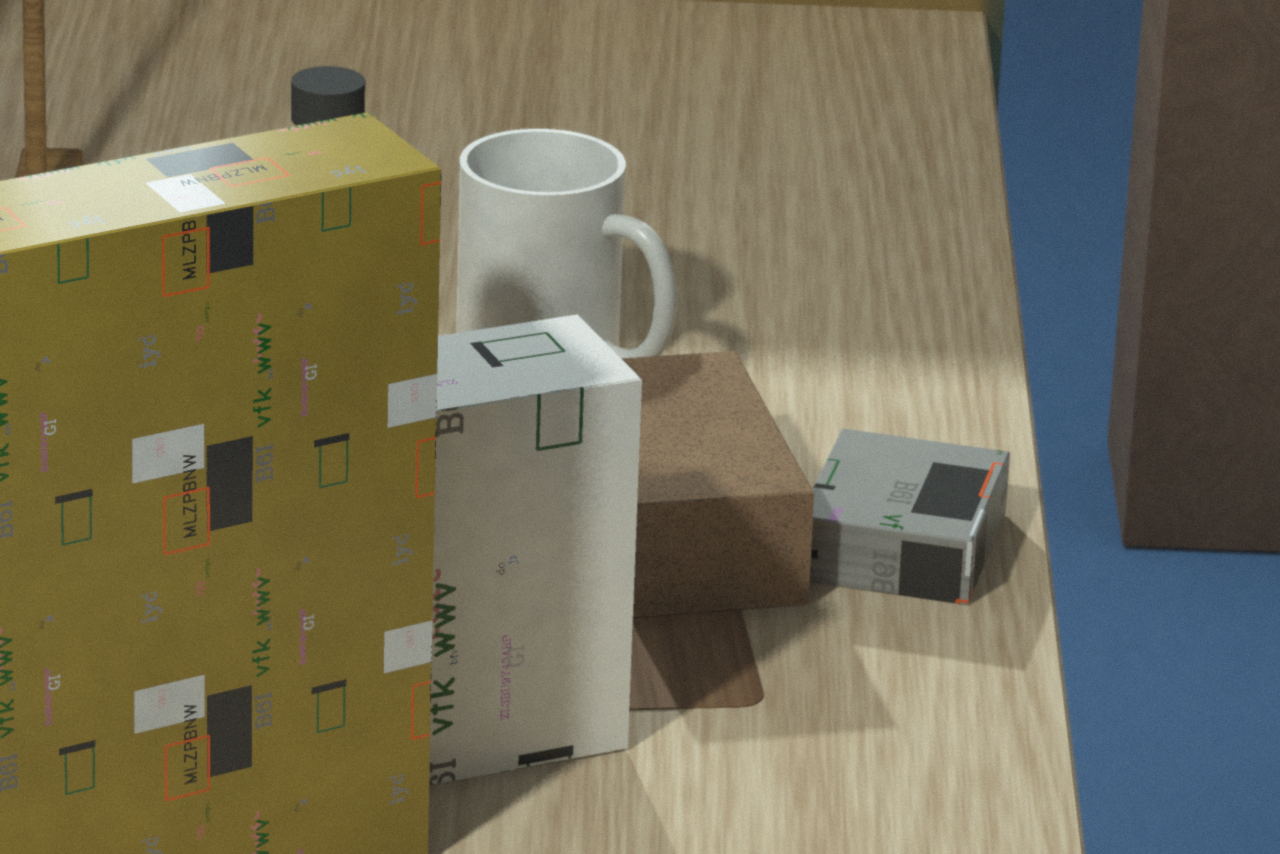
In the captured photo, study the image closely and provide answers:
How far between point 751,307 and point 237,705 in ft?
1.98

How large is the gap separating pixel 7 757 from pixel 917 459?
1.732ft

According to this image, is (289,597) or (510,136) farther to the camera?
(510,136)

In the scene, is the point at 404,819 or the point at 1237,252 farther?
the point at 1237,252

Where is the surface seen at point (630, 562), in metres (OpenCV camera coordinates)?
(-0.004, 0.054, 2.110)

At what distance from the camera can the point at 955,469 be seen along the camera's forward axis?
2.32m

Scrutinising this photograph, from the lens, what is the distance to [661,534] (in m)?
2.23

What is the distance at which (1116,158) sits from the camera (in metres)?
4.56

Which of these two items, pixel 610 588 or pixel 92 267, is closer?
pixel 92 267

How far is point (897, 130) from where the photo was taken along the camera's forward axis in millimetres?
2732

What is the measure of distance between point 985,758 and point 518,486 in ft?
0.76

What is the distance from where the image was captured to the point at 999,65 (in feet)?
9.51

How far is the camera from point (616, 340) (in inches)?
95.65

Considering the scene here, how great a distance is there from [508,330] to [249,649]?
0.20 m

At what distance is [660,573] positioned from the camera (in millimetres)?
2241

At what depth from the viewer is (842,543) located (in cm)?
227.2

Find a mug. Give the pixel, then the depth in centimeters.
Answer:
(552,237), 237.7 centimeters

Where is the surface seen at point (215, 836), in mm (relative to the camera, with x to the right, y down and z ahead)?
(-160, 154, 2007)
